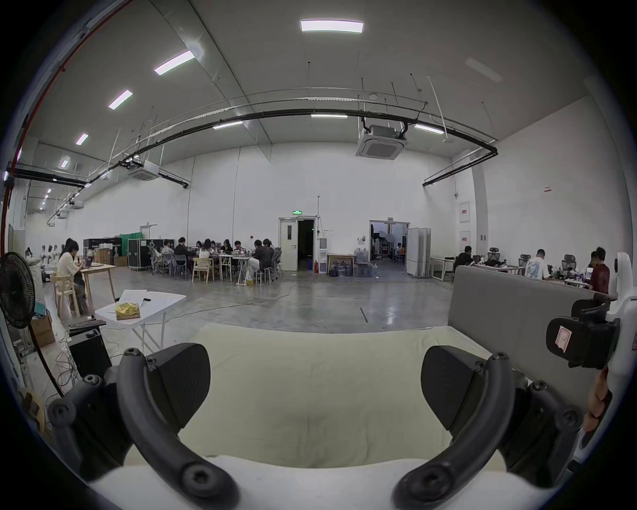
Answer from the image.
pixel (x=222, y=213) depth estimate:
7.13 m
range to pixel (x=368, y=201):
7.07 m
further back: pixel (x=155, y=310) or pixel (x=251, y=225):
pixel (x=251, y=225)
pixel (x=314, y=387) depth from viewpoint:
0.72 m
